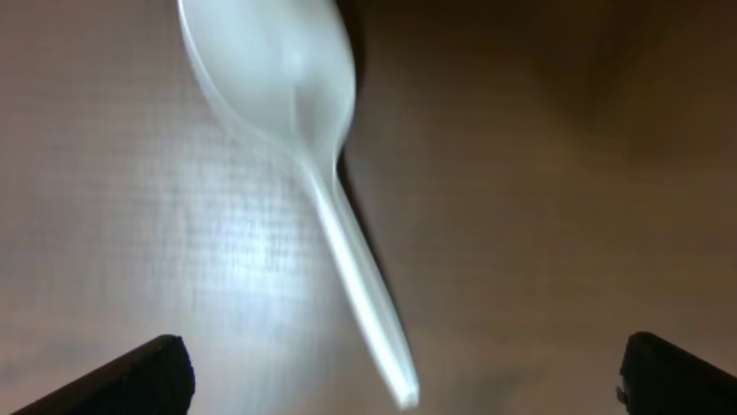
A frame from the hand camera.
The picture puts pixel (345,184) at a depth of 13.9 cm.
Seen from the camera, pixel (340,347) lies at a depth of 16.6 cm.
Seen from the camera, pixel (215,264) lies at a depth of 15.2 cm.
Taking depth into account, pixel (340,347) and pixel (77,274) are 9.0 cm apart.
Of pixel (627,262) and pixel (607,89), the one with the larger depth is pixel (627,262).
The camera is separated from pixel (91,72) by 12.6 cm.
